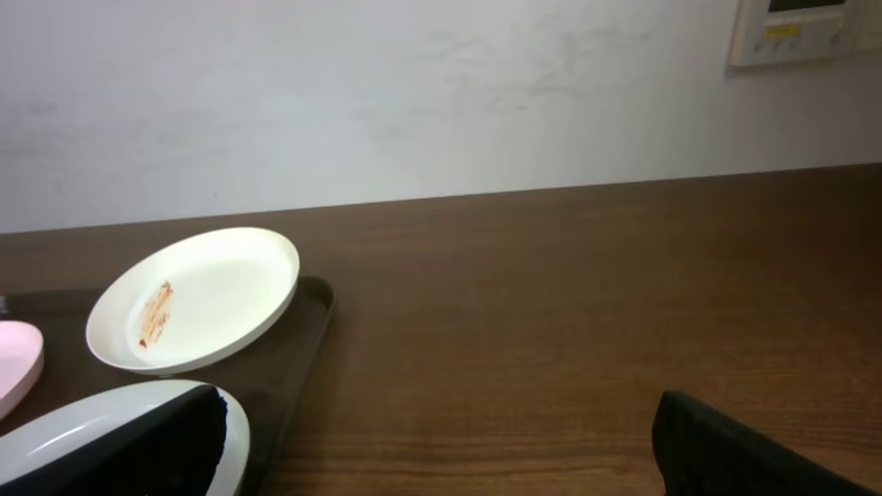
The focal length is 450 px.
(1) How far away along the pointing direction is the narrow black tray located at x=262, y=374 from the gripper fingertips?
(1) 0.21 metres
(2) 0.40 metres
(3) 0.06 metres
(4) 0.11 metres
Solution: 1
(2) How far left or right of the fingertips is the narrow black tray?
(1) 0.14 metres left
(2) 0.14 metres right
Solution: 1
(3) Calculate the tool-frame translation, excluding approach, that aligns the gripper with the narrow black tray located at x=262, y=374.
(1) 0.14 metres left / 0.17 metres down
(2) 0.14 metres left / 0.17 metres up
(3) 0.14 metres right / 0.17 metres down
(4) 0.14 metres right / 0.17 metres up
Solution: 1
